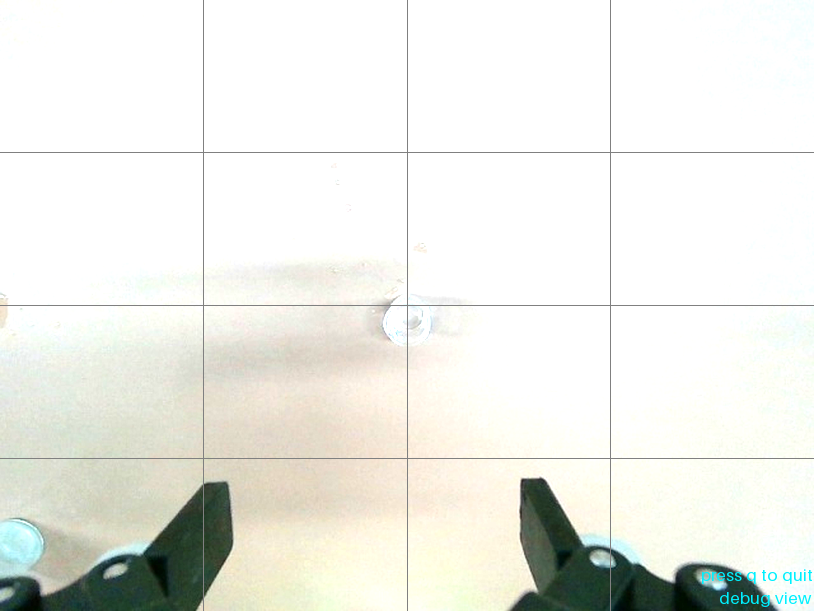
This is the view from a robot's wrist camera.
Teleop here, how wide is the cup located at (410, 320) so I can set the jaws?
About 2.2 inches.
